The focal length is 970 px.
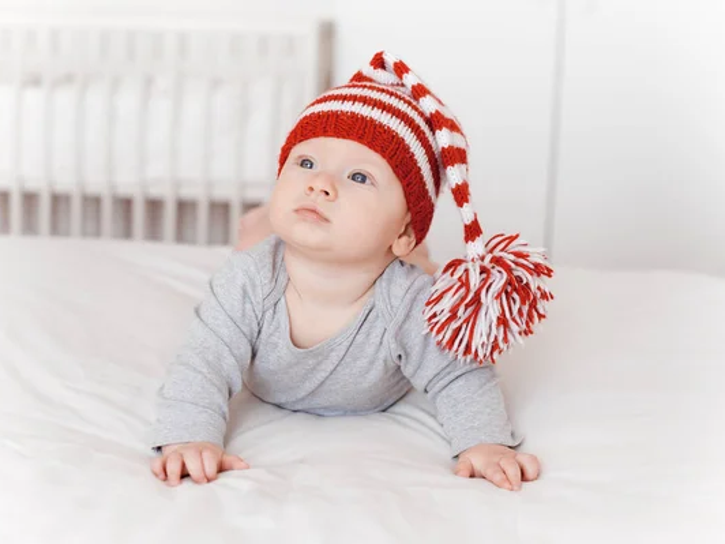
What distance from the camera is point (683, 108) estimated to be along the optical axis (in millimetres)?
2363

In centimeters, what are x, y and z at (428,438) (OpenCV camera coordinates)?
(7, 18, 106)

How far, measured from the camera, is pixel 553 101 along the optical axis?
101 inches

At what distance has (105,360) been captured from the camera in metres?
1.16

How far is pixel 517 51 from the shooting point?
258cm

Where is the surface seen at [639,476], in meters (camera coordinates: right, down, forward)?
(0.25, 0.18, 0.87)

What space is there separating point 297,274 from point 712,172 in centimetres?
153

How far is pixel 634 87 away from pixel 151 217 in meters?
1.49

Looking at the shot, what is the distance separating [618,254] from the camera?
2521 millimetres

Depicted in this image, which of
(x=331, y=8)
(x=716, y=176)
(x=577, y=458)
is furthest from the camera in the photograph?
(x=331, y=8)

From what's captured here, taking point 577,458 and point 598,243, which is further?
point 598,243

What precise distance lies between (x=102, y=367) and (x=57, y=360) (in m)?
0.05

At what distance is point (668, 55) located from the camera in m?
2.41

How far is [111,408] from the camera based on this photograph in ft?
3.38

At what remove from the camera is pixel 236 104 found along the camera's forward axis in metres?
2.47

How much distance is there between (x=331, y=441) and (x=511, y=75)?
1777mm

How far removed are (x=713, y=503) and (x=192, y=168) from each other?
6.35 ft

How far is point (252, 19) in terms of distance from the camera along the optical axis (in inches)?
113

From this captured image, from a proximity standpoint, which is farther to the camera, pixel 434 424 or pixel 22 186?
pixel 22 186

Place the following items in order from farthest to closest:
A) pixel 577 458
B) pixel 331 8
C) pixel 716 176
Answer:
pixel 331 8, pixel 716 176, pixel 577 458

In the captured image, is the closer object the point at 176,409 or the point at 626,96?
the point at 176,409

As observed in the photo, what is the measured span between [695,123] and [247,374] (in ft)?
5.24

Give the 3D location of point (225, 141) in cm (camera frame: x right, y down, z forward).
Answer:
(-35, -34, 250)
